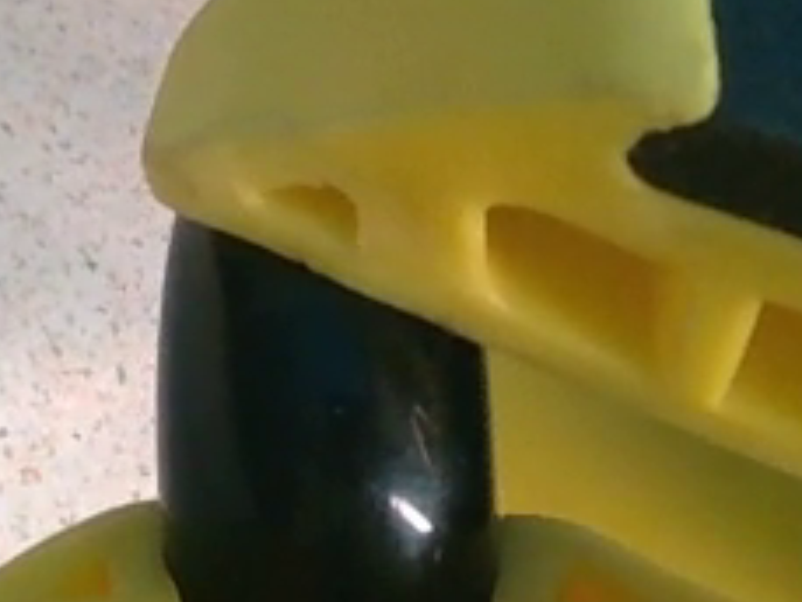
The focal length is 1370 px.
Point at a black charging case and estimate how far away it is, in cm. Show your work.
Position in the image: (323, 453)
Opposite edges: (171, 529), (493, 511)
Size in pixels = √((493 - 171)² + (529 - 511)²) = 323 px
Physical size ≈ 1.8 cm
Distance = focal length × physical size / size in pixels = 1370 × 1.8 / 323 = 7.6 cm
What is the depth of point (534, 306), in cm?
7.4
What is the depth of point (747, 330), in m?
0.066
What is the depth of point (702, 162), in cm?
5.7
